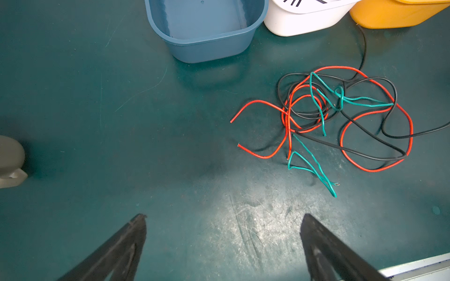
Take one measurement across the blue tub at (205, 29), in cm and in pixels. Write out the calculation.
True span ≈ 13.0 cm
Edge pixels: (155, 31), (254, 31)
Span in pixels = 254 - 155 = 99 px
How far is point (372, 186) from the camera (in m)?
0.243
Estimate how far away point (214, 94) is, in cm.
26.1
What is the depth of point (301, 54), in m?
0.276
